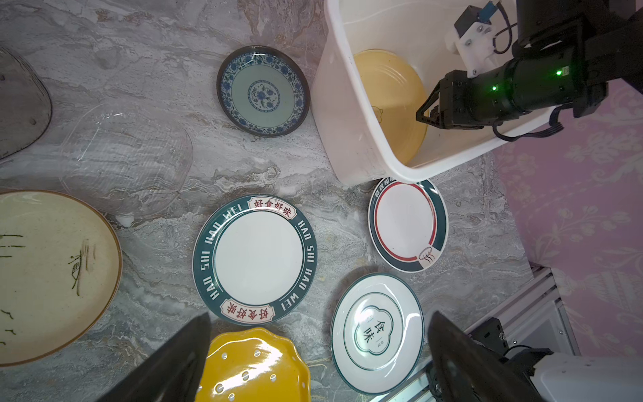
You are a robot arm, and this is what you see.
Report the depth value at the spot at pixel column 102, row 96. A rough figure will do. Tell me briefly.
The spot at pixel column 102, row 96 appears at a camera distance of 32 centimetres.
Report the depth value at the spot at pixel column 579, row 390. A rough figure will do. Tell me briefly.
The spot at pixel column 579, row 390 appears at a camera distance of 26 centimetres.
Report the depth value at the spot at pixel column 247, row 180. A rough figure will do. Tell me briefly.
The spot at pixel column 247, row 180 appears at a camera distance of 37 centimetres.
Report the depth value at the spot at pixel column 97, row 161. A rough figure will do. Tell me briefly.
The spot at pixel column 97, row 161 appears at a camera distance of 31 centimetres.
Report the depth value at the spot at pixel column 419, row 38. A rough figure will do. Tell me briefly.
The spot at pixel column 419, row 38 appears at a camera distance of 42 centimetres.
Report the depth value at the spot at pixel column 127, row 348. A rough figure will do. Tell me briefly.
The spot at pixel column 127, row 348 appears at a camera distance of 29 centimetres.
